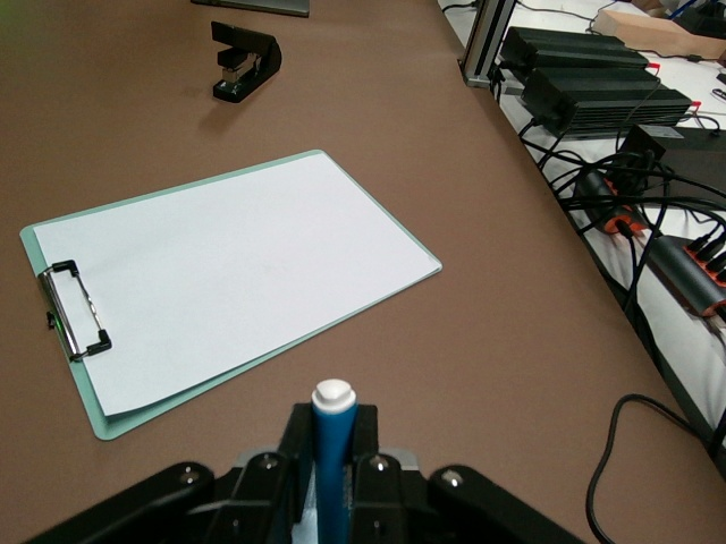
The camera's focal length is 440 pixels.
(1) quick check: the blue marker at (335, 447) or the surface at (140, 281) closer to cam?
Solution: The blue marker at (335, 447)
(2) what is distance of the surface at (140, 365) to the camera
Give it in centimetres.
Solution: Approximately 30.6 cm
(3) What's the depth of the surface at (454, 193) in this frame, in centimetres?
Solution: Approximately 51.6 cm
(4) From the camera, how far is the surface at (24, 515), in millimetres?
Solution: Approximately 242 mm
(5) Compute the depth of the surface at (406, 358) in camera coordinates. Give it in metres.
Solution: Approximately 0.350 m
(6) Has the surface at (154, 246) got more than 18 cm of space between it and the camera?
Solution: Yes
